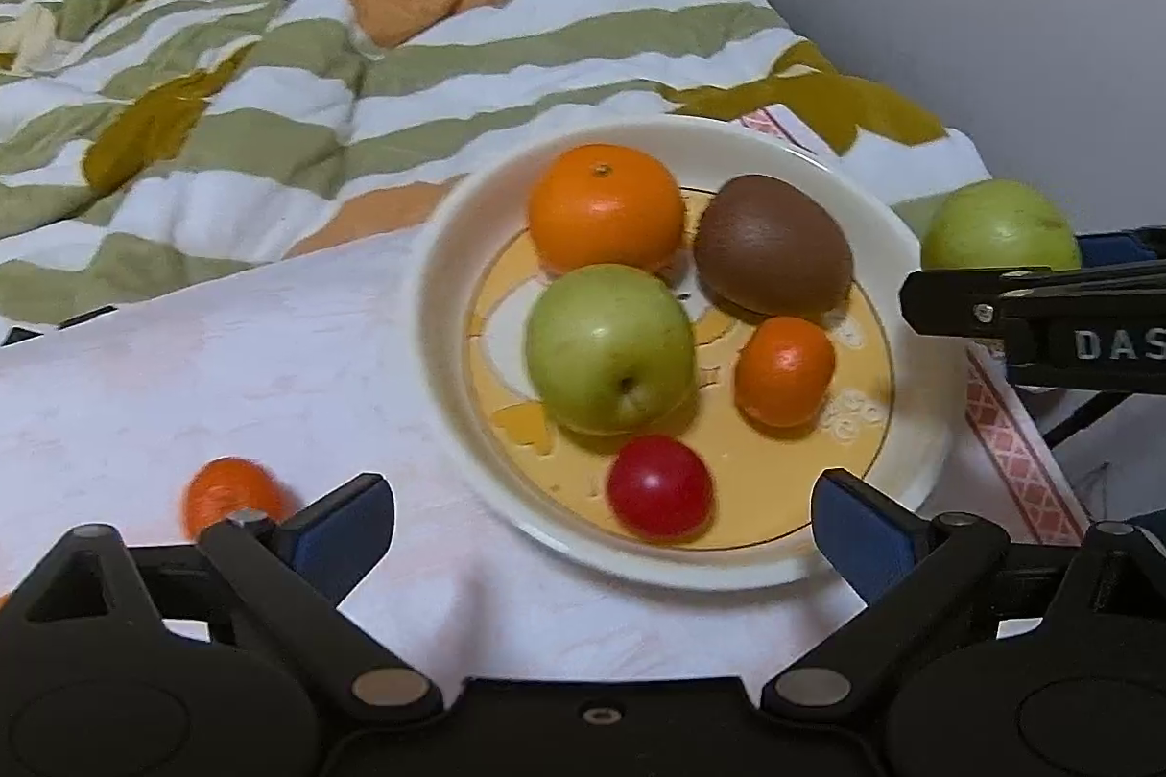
Operator: If an object sitting exactly at the photo's centre swapped places with the cream plate seen at 890,419, which way would the cream plate seen at 890,419 move, left or right?
Robot: left
Operator: To centre the cream plate seen at 890,419 in the photo, should the camera be panned right or left?
Robot: right
